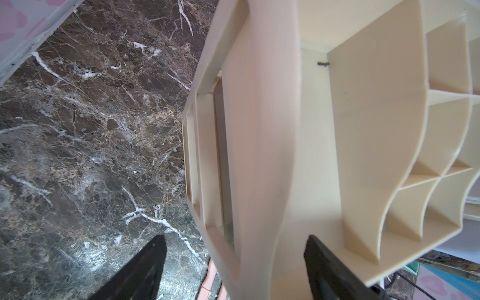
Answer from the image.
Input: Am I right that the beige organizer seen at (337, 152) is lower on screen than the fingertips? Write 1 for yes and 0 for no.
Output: 0
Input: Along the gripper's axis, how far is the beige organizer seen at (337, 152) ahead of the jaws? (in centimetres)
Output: 5.1 centimetres
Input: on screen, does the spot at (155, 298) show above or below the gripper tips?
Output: below
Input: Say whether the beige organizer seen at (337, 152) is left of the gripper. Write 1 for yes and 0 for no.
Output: 0
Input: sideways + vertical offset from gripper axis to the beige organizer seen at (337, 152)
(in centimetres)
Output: 7.9 centimetres to the right; 2.8 centimetres up
